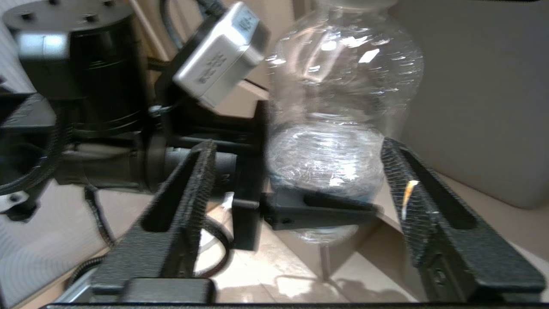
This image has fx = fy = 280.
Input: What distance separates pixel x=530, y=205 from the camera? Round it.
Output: About 0.34 m
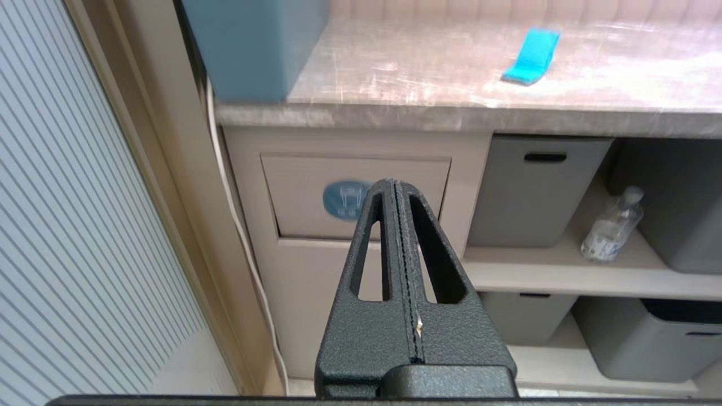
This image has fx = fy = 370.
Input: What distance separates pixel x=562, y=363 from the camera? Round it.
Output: About 1.06 m
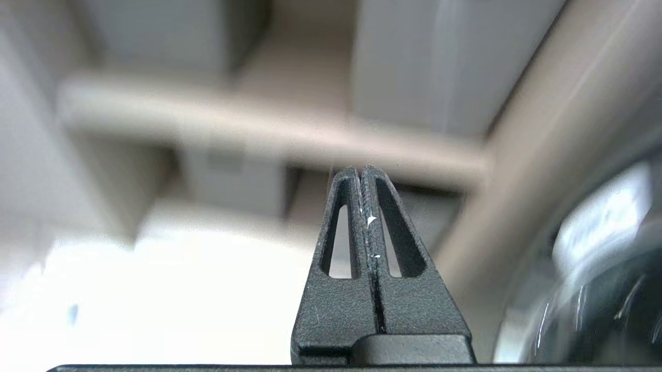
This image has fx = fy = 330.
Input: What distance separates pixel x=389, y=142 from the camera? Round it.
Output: About 0.54 m
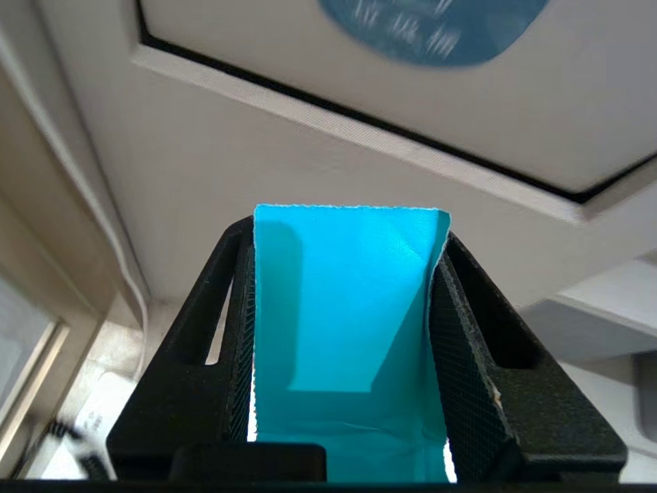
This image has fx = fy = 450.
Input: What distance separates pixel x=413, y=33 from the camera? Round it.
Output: About 0.20 m
